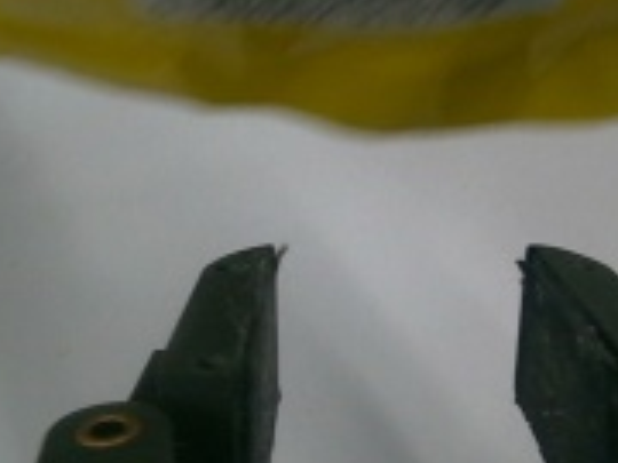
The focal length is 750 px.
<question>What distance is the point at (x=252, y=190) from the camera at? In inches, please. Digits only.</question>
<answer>8.9</answer>
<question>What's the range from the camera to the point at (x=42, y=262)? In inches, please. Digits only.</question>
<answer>9.1</answer>
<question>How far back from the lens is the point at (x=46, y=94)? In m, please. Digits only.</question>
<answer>0.287</answer>
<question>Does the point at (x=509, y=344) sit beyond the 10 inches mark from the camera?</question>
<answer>no</answer>
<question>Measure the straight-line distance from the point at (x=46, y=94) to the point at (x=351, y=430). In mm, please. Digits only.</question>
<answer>188</answer>
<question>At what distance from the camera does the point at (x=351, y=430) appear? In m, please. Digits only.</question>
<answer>0.168</answer>
